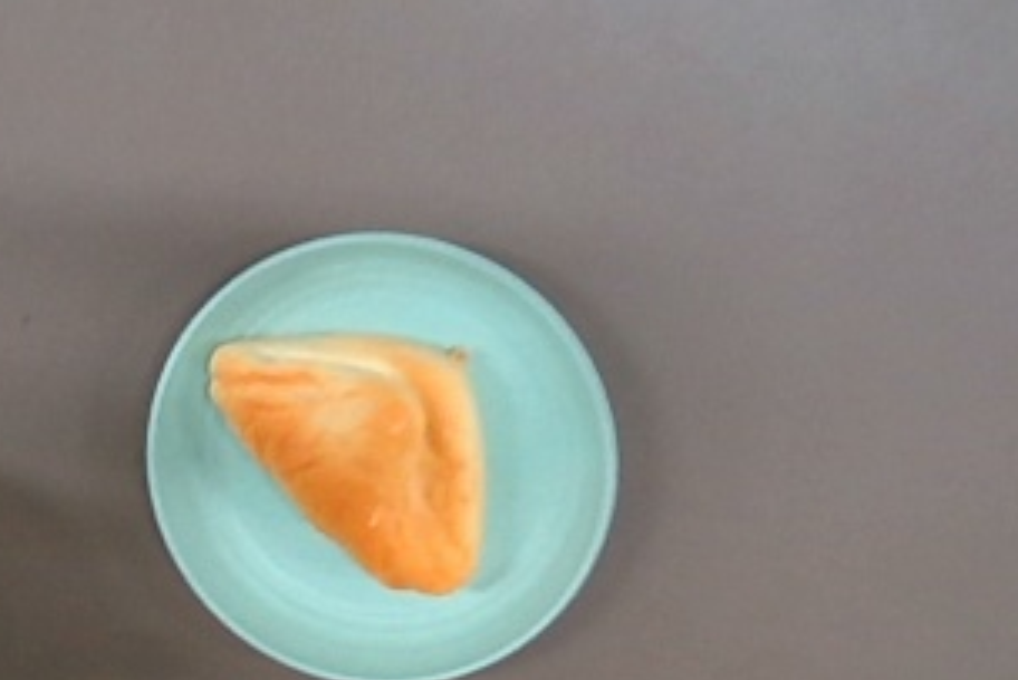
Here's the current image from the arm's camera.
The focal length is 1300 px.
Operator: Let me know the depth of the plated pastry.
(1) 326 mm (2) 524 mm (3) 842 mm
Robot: 2
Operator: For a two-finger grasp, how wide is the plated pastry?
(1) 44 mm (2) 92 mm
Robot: 2
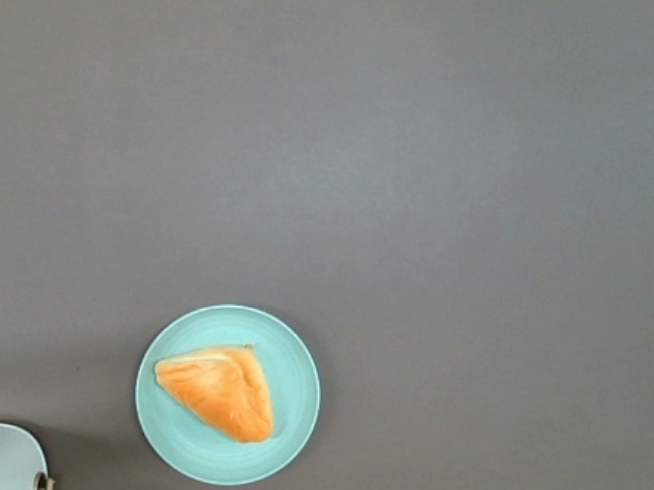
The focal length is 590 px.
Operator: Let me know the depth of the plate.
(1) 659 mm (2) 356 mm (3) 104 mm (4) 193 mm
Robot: 1
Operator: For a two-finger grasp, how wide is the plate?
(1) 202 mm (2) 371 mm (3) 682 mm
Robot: 1
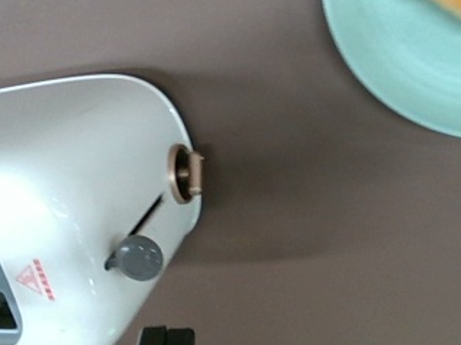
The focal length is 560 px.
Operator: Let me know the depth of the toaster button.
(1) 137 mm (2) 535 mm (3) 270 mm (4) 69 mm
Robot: 3
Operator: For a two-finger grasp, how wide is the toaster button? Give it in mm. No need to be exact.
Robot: 23 mm
